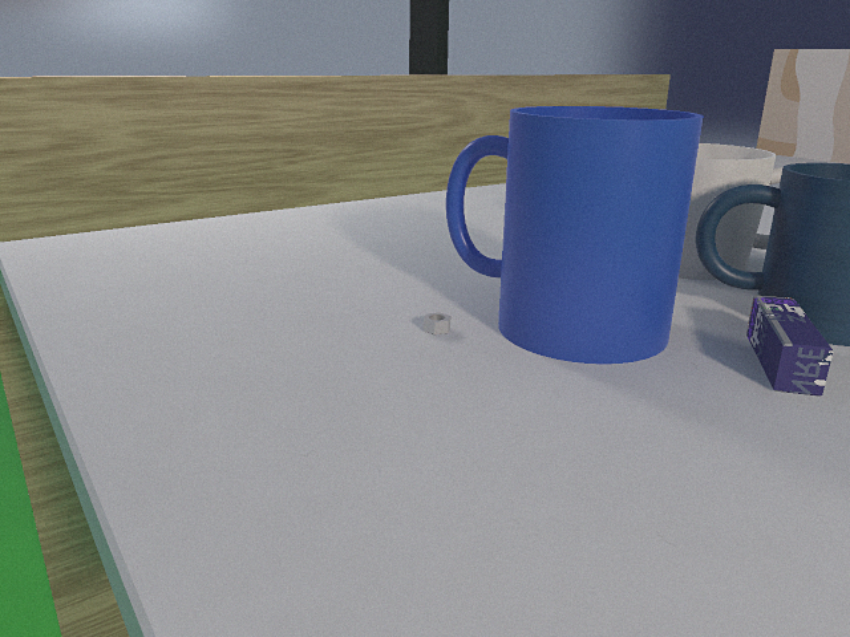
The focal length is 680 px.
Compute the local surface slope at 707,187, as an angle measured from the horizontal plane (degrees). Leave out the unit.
88
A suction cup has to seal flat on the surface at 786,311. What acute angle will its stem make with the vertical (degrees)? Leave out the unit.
0
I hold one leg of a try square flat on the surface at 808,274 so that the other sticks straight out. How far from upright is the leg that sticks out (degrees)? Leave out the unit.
90
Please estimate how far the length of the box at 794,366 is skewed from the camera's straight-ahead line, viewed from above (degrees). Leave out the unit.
14
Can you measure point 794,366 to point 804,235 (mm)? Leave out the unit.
85
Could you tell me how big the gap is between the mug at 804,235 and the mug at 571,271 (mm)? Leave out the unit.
31
